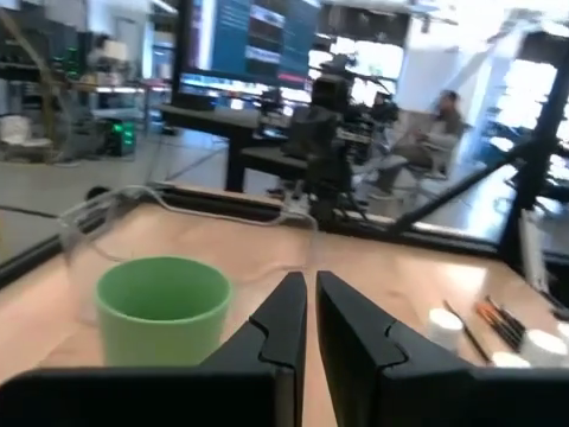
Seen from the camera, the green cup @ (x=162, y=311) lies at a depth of 0.3 meters.
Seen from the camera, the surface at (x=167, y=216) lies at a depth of 0.7 meters.
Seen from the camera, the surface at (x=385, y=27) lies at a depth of 4.7 meters.
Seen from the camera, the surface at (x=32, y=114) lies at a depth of 4.3 meters.
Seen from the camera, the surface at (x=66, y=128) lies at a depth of 4.3 meters.
